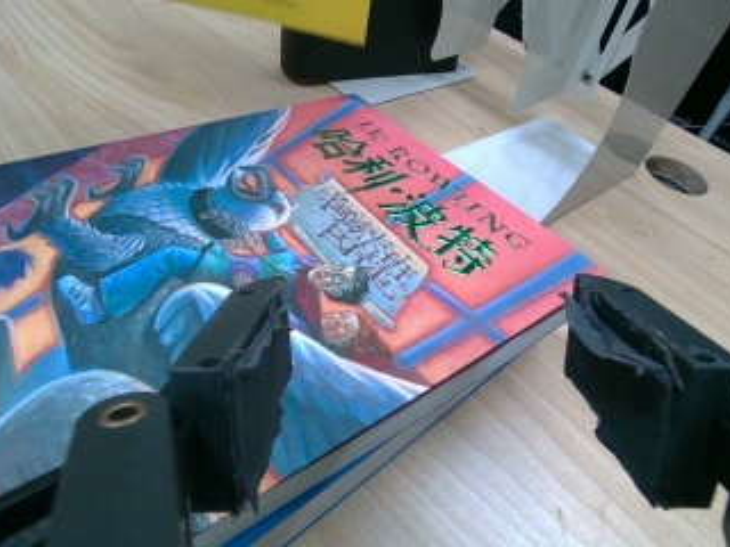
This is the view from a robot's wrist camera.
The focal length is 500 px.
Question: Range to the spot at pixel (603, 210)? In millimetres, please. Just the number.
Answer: 321

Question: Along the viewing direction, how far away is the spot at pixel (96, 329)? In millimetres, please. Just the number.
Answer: 151

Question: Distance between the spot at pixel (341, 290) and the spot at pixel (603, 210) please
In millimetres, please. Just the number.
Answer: 228

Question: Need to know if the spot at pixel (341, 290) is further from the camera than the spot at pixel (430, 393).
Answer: Yes

